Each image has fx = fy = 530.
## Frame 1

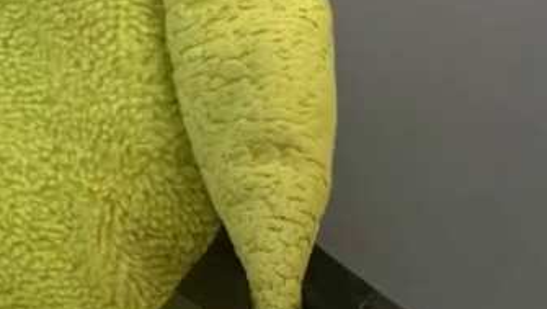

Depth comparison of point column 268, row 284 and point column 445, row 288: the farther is point column 445, row 288.
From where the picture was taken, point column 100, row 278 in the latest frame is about 10.2cm away.
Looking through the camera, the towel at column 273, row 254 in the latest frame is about 9.0cm away.
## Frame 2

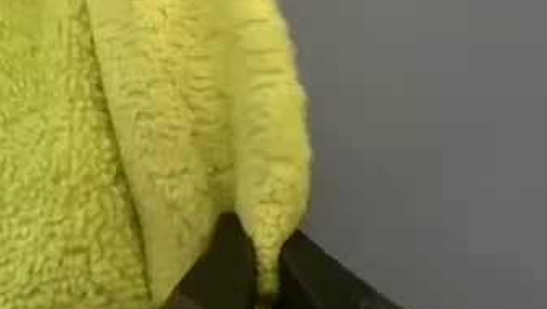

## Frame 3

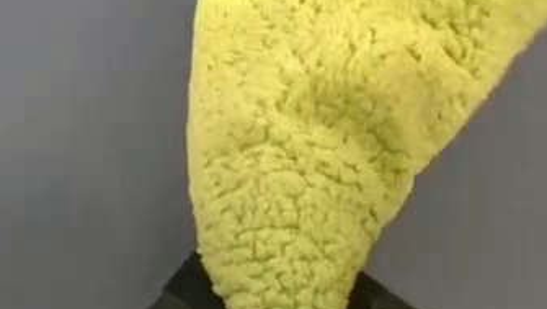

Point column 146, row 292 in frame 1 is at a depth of 10.3cm.
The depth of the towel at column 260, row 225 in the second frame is 10.0cm.
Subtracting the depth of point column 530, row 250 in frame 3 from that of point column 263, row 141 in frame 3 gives -5.9cm.
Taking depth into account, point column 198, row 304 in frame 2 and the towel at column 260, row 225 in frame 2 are 3.1cm apart.
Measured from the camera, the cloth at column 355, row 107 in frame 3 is 8.4cm away.
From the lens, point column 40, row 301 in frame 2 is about 11.0cm away.
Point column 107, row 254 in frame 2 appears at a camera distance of 11.7cm.
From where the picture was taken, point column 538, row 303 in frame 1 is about 15.6cm away.
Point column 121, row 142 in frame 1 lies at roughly 10.7cm from the camera.
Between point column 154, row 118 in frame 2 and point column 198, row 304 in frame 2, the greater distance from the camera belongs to point column 154, row 118 in frame 2.
